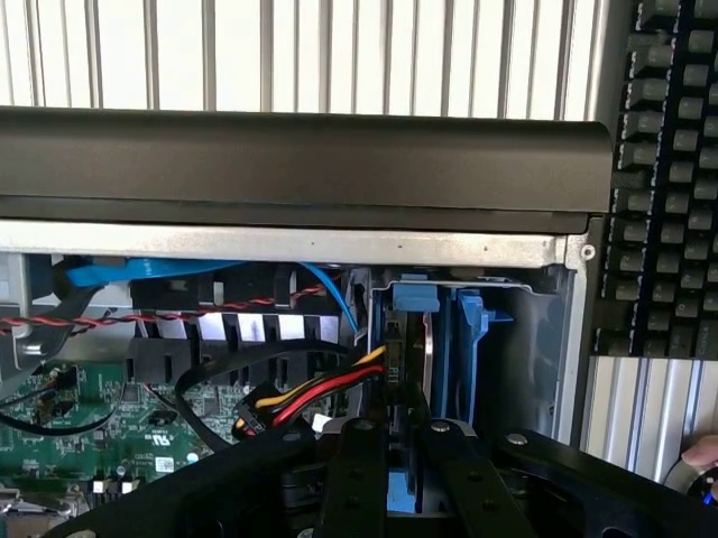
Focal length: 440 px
Q1. Compared with the disk located at (411, 369), is the point at (589, 484) closer to the camera?
A1. Yep

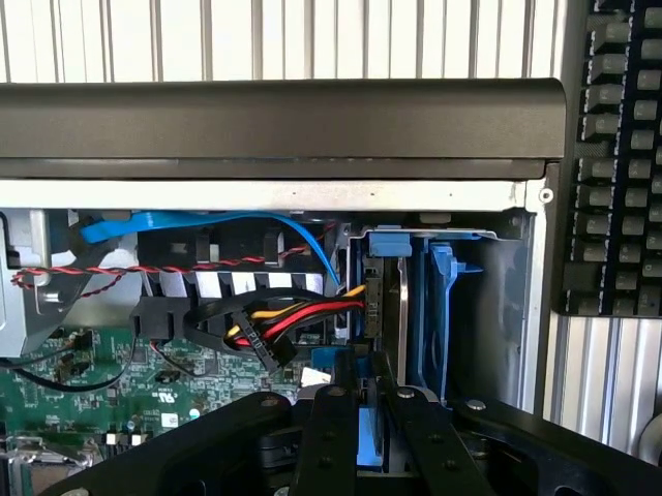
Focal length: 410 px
Q2. Compared with the point at (477, 359), is the point at (307, 100) closer to the camera?
A2. Yep

